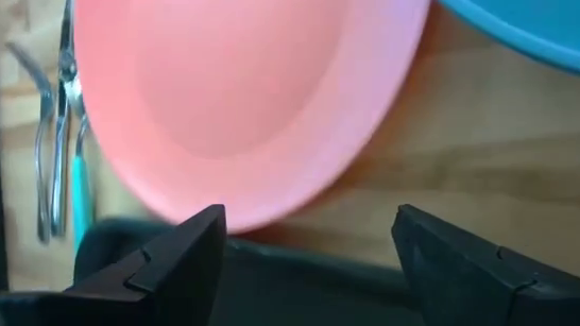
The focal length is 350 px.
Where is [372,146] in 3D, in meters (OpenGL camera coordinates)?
(0.036, 0.008, -0.154)

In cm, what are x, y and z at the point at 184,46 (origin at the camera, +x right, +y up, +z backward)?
(-6.6, 7.3, -21.6)

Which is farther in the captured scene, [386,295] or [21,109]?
[21,109]

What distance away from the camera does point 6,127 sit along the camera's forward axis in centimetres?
38.2

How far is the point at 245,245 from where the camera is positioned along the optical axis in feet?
0.582

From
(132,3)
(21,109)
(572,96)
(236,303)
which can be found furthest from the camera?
(21,109)

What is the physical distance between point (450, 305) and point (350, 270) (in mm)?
78

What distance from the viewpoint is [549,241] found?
121 millimetres

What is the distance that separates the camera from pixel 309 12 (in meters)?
0.167

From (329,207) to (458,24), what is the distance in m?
0.093

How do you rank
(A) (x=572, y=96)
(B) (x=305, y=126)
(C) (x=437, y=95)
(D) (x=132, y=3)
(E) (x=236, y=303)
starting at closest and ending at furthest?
(A) (x=572, y=96), (C) (x=437, y=95), (B) (x=305, y=126), (E) (x=236, y=303), (D) (x=132, y=3)

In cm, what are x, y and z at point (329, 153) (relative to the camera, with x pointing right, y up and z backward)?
(1.8, 0.4, -15.9)

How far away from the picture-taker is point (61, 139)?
0.302m

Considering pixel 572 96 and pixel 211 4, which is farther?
pixel 211 4

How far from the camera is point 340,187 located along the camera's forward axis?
0.163m

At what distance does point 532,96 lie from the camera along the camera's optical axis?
121 millimetres

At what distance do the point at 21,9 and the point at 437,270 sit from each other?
444 millimetres

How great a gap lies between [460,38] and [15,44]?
42.8 centimetres

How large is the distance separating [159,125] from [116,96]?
48mm

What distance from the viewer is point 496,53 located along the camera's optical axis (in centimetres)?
12.7

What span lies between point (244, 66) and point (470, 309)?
15.8cm

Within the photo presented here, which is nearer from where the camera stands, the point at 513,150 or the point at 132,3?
the point at 513,150

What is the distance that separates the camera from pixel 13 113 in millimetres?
370
